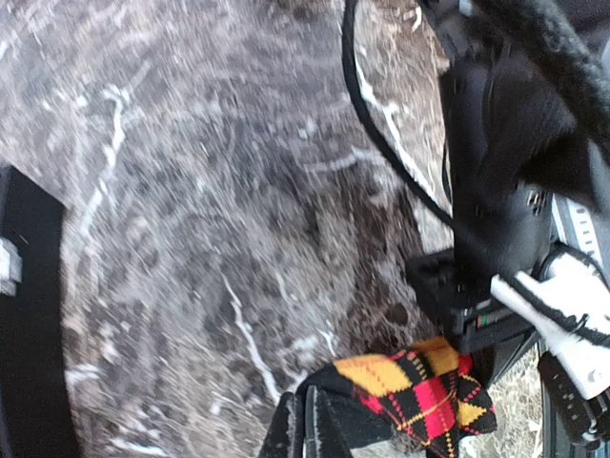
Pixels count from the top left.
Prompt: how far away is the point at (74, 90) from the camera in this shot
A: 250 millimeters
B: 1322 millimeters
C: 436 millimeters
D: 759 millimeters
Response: A

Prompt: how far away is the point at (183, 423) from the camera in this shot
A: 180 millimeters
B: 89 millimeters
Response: A

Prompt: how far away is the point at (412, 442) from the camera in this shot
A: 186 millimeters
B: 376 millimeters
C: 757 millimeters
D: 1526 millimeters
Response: A

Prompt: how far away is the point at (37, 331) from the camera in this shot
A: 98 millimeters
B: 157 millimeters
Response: B

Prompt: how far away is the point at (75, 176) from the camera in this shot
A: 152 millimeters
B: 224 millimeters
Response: B

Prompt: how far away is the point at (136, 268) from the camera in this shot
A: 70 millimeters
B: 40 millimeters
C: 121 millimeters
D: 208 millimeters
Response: D

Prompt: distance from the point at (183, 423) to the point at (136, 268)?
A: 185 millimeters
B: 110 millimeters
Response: B

